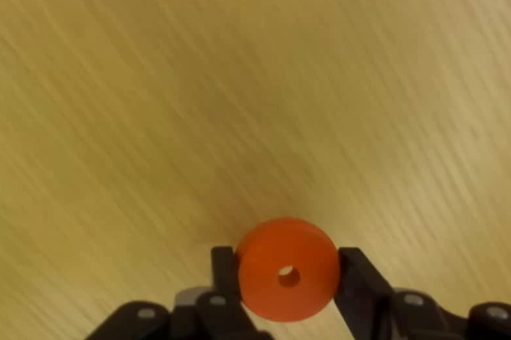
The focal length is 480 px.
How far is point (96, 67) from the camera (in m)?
0.164
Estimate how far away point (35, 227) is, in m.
0.179
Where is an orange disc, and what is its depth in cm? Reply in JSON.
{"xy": [287, 253], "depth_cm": 15.4}
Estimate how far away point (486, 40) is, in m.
0.172
